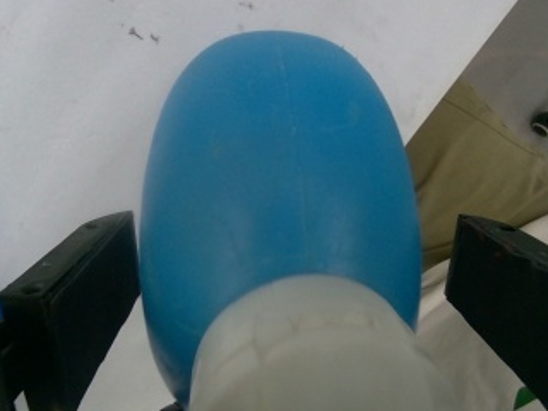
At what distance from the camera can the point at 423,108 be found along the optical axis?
0.721 feet

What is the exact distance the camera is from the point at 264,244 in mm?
71

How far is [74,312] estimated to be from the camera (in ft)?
0.219

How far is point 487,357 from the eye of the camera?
0.332 meters

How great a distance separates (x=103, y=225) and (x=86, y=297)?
21 millimetres

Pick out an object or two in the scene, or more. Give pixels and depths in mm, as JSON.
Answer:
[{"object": "bottle", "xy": [278, 180], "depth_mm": 76}]

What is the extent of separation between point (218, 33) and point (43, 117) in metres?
0.104

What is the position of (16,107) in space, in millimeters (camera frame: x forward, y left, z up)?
(189, 136, 52)

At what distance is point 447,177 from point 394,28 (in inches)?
8.37

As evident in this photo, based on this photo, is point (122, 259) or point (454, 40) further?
point (454, 40)

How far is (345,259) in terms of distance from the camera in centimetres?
7.2

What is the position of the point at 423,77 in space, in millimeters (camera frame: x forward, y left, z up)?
(215, -85, 72)

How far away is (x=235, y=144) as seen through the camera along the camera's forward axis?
0.261ft

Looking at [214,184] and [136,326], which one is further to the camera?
[136,326]

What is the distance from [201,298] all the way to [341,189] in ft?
0.115

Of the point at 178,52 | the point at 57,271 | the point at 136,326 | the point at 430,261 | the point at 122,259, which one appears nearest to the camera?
the point at 57,271

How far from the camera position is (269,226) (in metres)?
0.072

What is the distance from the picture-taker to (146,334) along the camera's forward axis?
240mm
